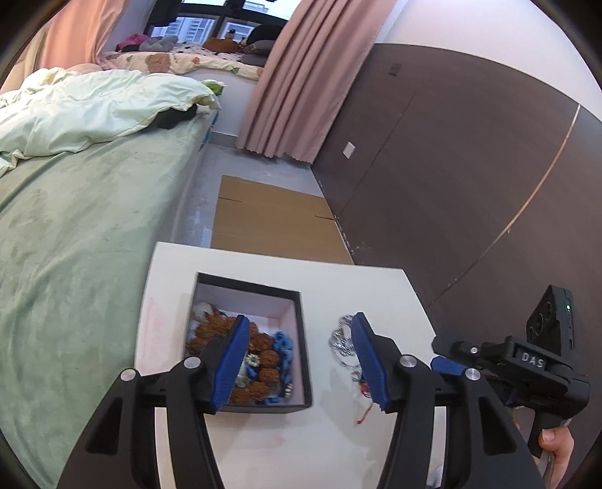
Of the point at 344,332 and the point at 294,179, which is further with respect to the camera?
the point at 294,179

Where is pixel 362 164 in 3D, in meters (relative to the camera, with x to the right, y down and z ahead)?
(0.342, -0.516, 1.183)

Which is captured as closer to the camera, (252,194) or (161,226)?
(161,226)

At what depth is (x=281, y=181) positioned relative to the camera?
1466mm

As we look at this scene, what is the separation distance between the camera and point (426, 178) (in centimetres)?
78.7

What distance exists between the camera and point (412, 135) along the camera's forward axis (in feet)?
2.79

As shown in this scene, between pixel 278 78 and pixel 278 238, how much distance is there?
104.3 centimetres

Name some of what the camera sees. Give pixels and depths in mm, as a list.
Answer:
- white table (263,444): 163 mm
- black open box (300,338): 206 mm

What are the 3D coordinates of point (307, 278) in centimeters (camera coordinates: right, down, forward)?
(1.0, 3.0, 33.7)

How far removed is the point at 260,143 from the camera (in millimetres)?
1471

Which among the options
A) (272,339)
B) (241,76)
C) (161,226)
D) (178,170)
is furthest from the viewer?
(241,76)

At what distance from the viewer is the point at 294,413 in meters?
0.20

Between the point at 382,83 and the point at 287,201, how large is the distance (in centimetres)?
95.1

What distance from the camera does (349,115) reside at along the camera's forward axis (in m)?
1.32

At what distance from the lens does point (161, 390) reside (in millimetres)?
62

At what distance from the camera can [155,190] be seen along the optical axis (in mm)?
341

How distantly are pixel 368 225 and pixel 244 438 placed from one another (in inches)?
41.98

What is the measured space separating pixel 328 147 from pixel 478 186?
3.920 feet
